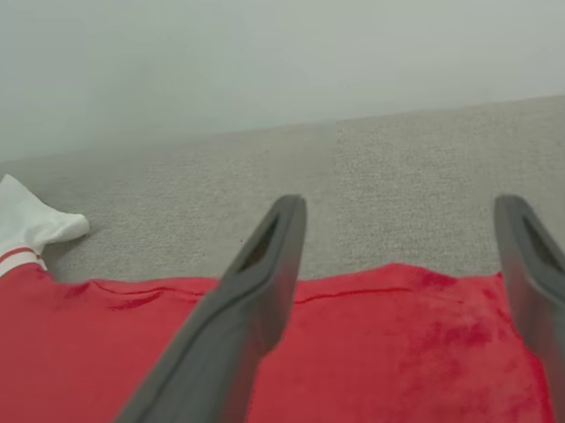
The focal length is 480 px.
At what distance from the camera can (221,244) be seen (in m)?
0.292

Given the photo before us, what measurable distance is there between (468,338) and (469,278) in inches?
1.30

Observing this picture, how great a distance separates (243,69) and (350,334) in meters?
0.434

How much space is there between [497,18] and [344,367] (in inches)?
16.88

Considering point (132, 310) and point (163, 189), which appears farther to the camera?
point (163, 189)

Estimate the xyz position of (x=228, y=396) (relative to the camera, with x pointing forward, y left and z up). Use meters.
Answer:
(0.071, 0.007, -0.026)

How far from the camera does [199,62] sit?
581mm

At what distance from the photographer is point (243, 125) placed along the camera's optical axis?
0.619 meters

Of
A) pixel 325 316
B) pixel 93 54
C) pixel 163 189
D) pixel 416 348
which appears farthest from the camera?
pixel 93 54

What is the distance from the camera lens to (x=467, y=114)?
36.1cm

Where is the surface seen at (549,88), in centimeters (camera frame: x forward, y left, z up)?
(48.9, -30.2, 14.1)

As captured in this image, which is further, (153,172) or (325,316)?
(153,172)

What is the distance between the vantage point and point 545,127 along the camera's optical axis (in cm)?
30.9

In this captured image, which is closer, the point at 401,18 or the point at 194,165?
the point at 194,165

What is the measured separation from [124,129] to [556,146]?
539mm

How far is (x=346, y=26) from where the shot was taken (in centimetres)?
51.2

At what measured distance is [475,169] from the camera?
28.4 centimetres

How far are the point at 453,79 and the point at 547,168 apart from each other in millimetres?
281

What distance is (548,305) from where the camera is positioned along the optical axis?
7.3 cm

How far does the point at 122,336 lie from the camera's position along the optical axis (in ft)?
0.826

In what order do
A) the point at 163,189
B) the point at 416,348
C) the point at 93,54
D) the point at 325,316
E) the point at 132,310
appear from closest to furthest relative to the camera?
the point at 416,348 → the point at 325,316 → the point at 132,310 → the point at 163,189 → the point at 93,54

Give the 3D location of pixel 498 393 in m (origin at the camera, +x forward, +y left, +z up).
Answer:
(0.167, -0.078, -0.068)

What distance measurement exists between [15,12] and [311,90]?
34.6 cm
